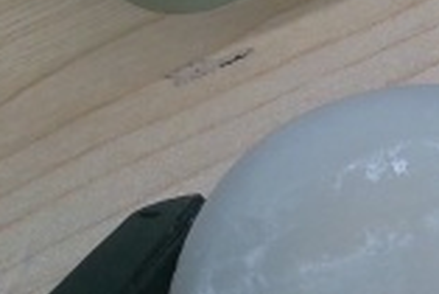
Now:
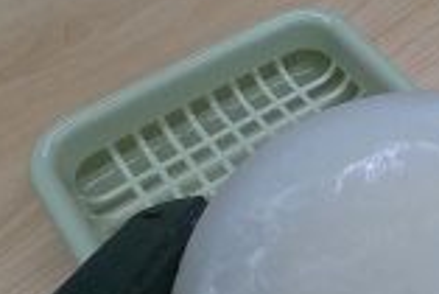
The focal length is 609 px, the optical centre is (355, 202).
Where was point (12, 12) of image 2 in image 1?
out of view
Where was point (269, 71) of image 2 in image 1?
out of view
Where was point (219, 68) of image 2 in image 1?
out of view
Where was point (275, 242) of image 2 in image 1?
moved
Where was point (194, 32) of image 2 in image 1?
out of view
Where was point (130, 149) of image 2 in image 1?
out of view
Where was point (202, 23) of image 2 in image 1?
out of view
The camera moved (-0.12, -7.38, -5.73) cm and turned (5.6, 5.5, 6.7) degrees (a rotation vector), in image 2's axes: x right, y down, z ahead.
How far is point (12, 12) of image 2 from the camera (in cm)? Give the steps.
Same point in image 1: out of view, so can't triangulate
Depth by eye ≈ 27.0 cm
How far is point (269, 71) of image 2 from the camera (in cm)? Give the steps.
Same point in image 1: out of view, so can't triangulate
Depth by eye ≈ 23.1 cm
